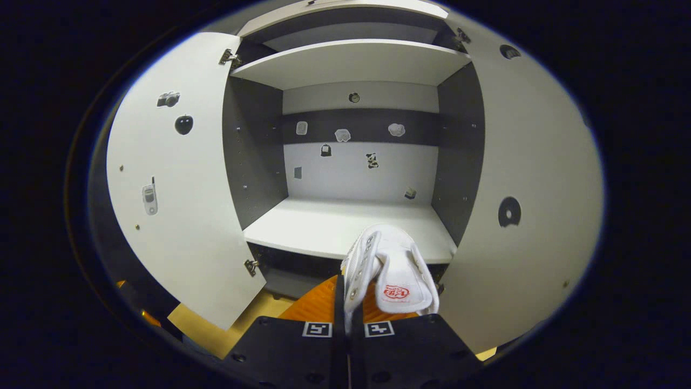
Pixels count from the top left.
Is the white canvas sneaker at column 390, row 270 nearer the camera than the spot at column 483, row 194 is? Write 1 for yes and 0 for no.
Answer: 1
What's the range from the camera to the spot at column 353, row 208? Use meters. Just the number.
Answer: 0.511
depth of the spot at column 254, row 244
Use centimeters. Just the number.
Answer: 39.4
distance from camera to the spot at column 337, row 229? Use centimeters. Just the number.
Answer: 39.8
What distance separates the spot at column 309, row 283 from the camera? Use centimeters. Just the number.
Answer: 43.8
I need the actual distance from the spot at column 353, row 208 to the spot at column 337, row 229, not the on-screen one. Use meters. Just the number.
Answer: 0.131
